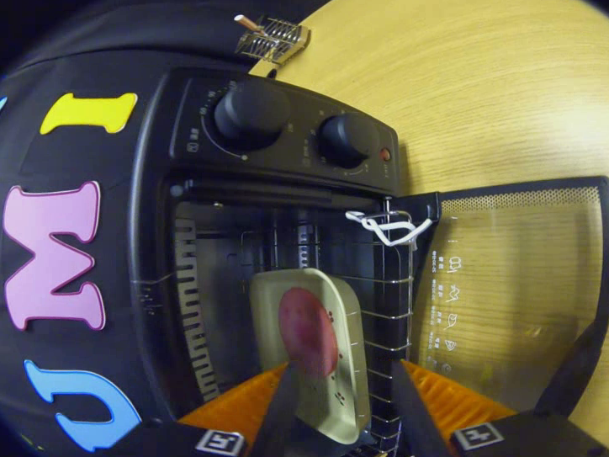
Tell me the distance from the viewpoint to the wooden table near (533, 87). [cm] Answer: Depth: 11.9 centimetres.
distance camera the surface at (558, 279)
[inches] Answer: The camera is 4.5 inches from the surface at (558, 279).
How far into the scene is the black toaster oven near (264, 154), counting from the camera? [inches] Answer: Looks like 4.9 inches.
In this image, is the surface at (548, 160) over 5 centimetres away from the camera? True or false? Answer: True.
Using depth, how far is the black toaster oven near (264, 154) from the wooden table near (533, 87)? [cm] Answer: I'd say 19.6 centimetres.
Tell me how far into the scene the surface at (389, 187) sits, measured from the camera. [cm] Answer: Roughly 17.3 centimetres.
